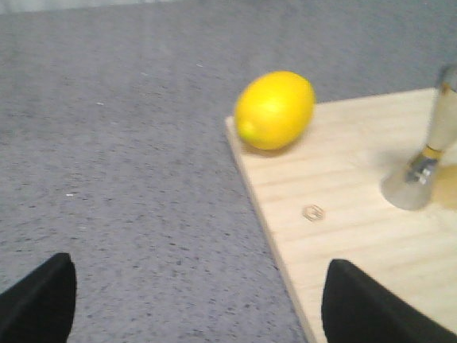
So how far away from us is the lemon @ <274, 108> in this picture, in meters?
0.330 meters

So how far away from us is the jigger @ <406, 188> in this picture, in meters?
0.322 meters

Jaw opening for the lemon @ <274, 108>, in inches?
2.5 inches

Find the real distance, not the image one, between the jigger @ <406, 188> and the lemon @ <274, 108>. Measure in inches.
4.9 inches

